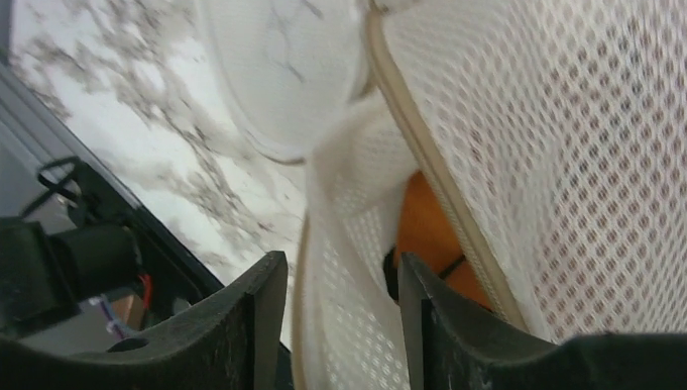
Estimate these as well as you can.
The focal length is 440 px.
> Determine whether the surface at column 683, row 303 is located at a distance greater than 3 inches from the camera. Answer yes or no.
Yes.
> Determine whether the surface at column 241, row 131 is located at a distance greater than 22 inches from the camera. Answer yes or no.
No.
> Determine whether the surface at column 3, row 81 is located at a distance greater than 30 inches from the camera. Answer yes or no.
No.
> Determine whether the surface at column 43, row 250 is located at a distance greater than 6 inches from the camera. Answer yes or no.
Yes.
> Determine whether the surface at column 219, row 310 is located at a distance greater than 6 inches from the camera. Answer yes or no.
No.
